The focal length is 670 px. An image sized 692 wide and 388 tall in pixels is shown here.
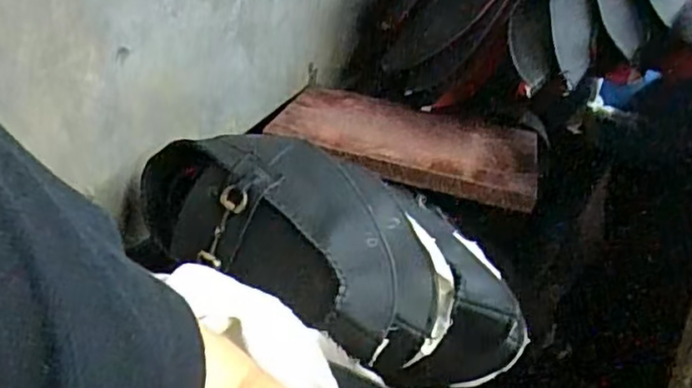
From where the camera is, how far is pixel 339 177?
1.689ft

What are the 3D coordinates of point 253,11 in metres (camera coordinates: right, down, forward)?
(-0.097, -0.192, 0.698)

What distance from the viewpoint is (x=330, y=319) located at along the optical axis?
18.20 inches

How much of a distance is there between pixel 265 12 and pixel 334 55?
155 mm

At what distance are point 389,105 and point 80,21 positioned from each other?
38.8 cm

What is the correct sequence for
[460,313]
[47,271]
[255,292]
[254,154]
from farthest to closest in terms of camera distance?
1. [254,154]
2. [460,313]
3. [255,292]
4. [47,271]

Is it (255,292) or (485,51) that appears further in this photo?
(485,51)

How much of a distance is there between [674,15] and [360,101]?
1.123 ft

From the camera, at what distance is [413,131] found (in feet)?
2.449

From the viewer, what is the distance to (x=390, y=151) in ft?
2.249

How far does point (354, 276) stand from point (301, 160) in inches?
4.20

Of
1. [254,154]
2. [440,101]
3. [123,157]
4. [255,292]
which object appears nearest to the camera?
[255,292]

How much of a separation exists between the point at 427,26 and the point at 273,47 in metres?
0.199

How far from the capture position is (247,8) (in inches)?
27.00

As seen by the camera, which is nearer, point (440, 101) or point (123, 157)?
point (123, 157)

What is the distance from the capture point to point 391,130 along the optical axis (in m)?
0.746

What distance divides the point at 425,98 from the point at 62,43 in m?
0.417

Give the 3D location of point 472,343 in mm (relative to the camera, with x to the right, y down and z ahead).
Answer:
(92, 109, 486)

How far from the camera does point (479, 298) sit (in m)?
0.485

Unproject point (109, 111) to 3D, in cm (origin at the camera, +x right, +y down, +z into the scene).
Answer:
(-19.7, -6.8, 55.4)

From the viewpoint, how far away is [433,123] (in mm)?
773

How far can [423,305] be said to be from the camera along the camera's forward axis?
476mm
